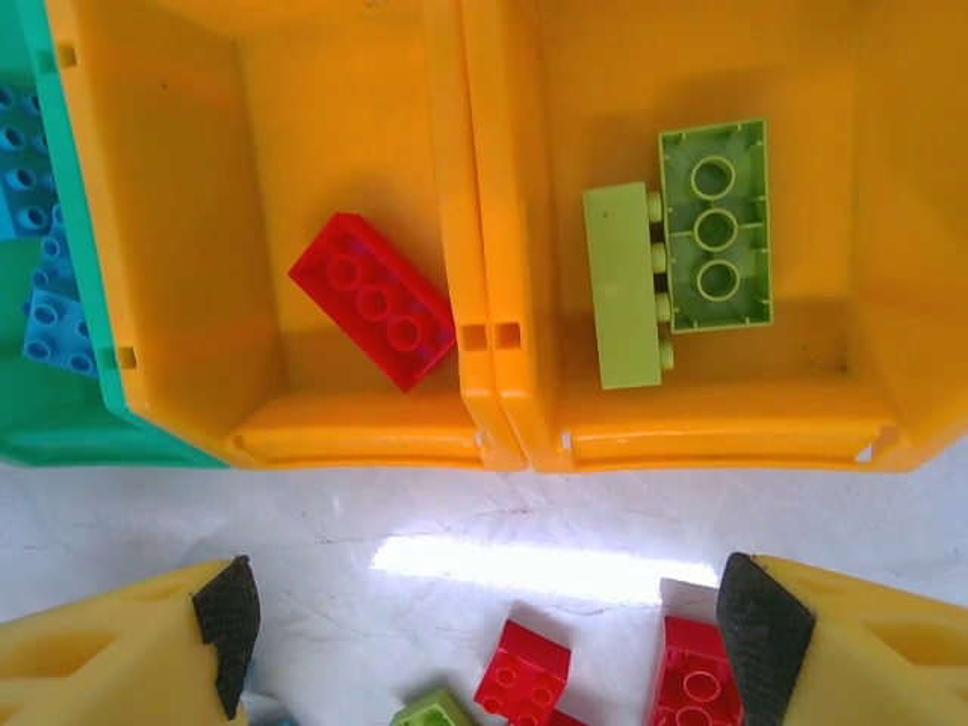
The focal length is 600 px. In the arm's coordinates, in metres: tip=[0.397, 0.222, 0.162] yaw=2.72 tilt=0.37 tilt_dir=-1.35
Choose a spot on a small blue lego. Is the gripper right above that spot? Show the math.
Small blue lego: at (27, 192)
Where the gripper would land: (552, 431)
Error right in the image ≈ -0.223 m
Error up in the image ≈ 0.083 m
Image right, in the arm's axes = (cos(yaw), sin(yaw)) = (cos(2.72), sin(2.72)) = (-0.912, 0.409)
Image up, in the arm's axes = (-sin(yaw), cos(yaw)) = (-0.409, -0.912)
Move = error right · image right + error up · image up = -0.223 · (-0.912, 0.409) + 0.083 · (-0.409, -0.912) = (0.169, -0.167) m
Goal = tip + move = (0.397, 0.222) + (0.169, -0.167) = (0.566, 0.055) m
Distance to move = √(0.169² + (-0.167)²) = 0.238 m
Lined up (within 0.02 m)? 0.238 ≥ 0.02, so no
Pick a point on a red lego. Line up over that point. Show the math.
Red lego: at (351, 271)
Where the gripper would land: (552, 431)
Error right in the image ≈ -0.080 m
Error up in the image ≈ 0.049 m
Image right, in the arm's axes = (cos(yaw), sin(yaw)) = (cos(2.72), sin(2.72)) = (-0.912, 0.409)
Image up, in the arm's axes = (-sin(yaw), cos(yaw)) = (-0.409, -0.912)
Move = error right · image right + error up · image up = -0.080 · (-0.912, 0.409) + 0.049 · (-0.409, -0.912) = (0.053, -0.077) m
Goal = tip + move = (0.397, 0.222) + (0.053, -0.077) = (0.450, 0.145) m
Distance to move = √(0.053² + (-0.077)²) = 0.093 m
Lined up already (within 0.02 m)? 0.093 ≥ 0.02, so no
